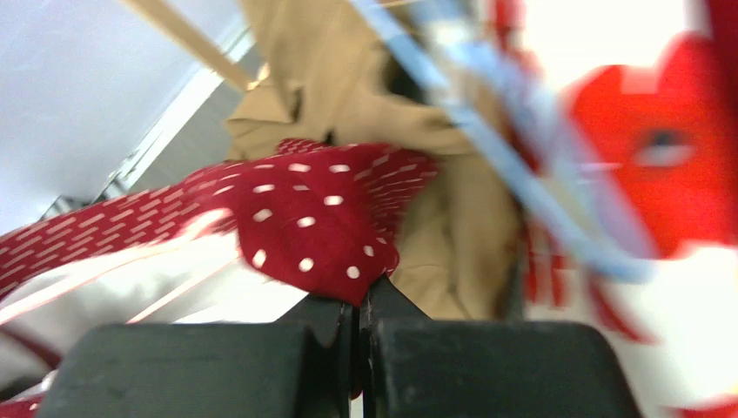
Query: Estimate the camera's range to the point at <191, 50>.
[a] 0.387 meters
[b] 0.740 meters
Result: a
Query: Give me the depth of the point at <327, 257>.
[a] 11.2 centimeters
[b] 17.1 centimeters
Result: a
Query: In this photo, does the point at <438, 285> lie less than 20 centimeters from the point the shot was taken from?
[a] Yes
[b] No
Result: b
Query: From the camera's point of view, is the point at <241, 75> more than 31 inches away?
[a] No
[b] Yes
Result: a
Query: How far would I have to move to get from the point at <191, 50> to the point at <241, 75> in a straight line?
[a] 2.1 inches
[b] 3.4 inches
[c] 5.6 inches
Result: b
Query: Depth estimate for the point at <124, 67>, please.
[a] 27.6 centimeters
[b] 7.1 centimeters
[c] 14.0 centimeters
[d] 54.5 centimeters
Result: d
